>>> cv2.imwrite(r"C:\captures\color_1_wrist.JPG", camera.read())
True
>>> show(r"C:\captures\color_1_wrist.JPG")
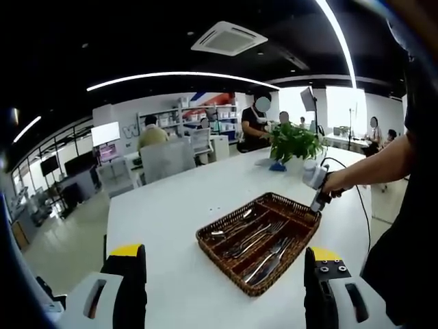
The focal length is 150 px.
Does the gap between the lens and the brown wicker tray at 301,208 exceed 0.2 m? yes
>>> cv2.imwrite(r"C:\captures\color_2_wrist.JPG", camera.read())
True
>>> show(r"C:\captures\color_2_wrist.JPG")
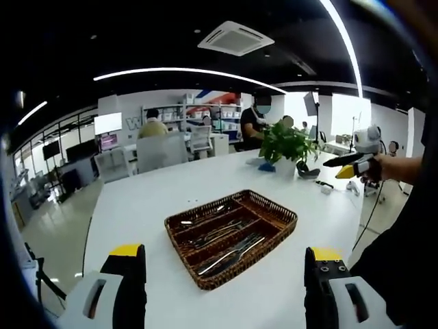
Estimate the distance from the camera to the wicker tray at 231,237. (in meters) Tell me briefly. About 0.359 m from the camera.
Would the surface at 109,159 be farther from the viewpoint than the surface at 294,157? yes
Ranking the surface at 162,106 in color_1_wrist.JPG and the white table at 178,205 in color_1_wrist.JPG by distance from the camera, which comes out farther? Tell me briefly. The surface at 162,106 in color_1_wrist.JPG is further away.
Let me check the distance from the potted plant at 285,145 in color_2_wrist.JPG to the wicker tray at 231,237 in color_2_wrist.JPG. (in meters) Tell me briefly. About 0.594 m, straight-line.
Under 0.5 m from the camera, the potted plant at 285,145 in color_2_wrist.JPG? no
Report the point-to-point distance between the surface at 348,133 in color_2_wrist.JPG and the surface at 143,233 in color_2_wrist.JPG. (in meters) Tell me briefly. Around 5.156 m.
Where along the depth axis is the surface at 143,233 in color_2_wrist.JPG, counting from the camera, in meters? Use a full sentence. The camera is 0.400 m from the surface at 143,233 in color_2_wrist.JPG.
